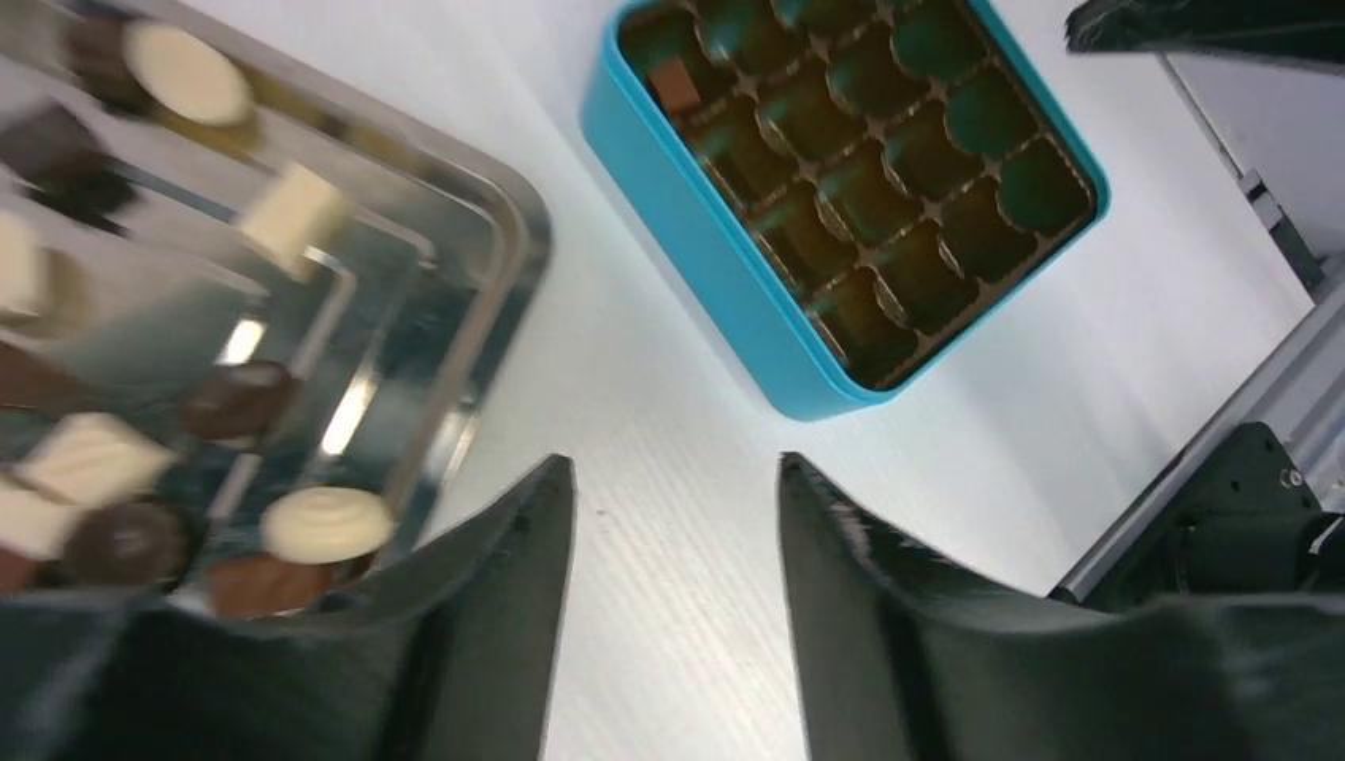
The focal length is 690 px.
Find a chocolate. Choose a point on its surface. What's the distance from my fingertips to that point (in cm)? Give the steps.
Where the fingertips would meet: at (674, 468), depth ≈ 14.9 cm
Chocolate: at (235, 403), depth ≈ 22.6 cm
Forward = object depth - fingertip depth = 22.6 - 14.9 = 7.7 cm
Right of the fingertips ≈ -14.7 cm
Down from the fingertips ≈ -1.2 cm
Distance = sqrt(forward^2 + right^2 + down^2) = sqrt(7.7^2 + (-14.7)^2 + (-1.2)^2) = 16.6 cm
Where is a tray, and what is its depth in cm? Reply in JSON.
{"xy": [898, 181], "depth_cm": 29.5}
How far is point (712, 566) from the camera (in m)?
0.286
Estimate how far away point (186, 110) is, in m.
0.245
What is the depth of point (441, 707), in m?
0.065
